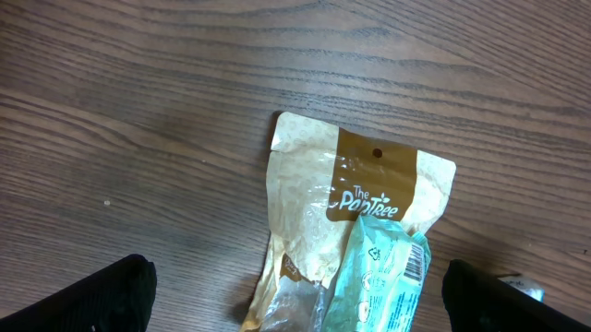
[request] is the gripper right of the tan pouch at column 343, row 174
1: Yes
2: No
[reply] 2: No
[request] what's the side-to-side gap from the fingers to the small teal pack at column 386, row 261
1: left: 6.1 centimeters
2: right: 6.1 centimeters
[reply] 2: right: 6.1 centimeters
[request] how far ahead of the gripper tips is the tan pouch at column 343, row 174 along its axis
1: 21.9 centimeters
2: 5.3 centimeters
3: 10.8 centimeters
[reply] 3: 10.8 centimeters
[request] Teleop check — nudging the hand 4 centimeters forward, would it still be short of the small teal pack at column 386, row 261?
1: No
2: Yes
[reply] 2: Yes
